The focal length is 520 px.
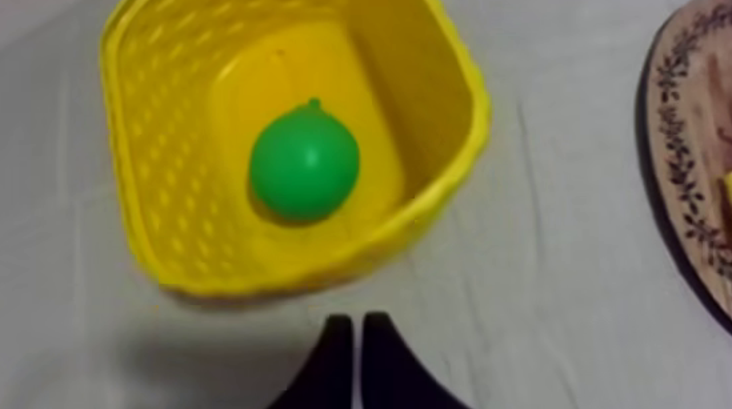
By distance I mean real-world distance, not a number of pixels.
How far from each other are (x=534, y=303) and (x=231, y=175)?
0.23 meters

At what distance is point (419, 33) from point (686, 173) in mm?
210

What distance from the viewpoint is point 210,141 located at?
1.222 feet

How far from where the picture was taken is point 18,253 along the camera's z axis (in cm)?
39.4

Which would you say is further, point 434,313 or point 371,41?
point 371,41

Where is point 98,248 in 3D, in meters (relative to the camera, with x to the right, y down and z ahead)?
(-0.219, 0.035, 0.381)

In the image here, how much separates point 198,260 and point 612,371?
266 millimetres

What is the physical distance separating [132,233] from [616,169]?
0.31 metres

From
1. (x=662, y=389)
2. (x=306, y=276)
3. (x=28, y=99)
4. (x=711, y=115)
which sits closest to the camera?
(x=306, y=276)

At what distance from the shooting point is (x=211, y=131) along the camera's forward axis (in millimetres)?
377

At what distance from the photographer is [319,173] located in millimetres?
321

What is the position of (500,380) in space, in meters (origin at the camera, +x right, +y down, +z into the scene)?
(0.086, 0.110, 0.305)

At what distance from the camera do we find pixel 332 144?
325 mm

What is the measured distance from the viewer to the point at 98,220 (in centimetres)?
38.9

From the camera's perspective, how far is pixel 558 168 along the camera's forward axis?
0.34m

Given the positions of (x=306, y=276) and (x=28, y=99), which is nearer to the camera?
(x=306, y=276)

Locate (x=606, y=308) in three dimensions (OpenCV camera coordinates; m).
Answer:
(0.158, 0.067, 0.307)

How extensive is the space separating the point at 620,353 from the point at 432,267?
0.14 meters

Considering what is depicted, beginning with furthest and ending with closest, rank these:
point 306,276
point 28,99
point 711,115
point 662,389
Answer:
point 28,99 > point 711,115 > point 662,389 > point 306,276

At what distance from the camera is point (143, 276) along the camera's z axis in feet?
1.20

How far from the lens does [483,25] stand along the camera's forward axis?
0.39 metres

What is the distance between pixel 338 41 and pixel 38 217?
0.31 metres

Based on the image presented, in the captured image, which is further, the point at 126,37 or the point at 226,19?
the point at 226,19
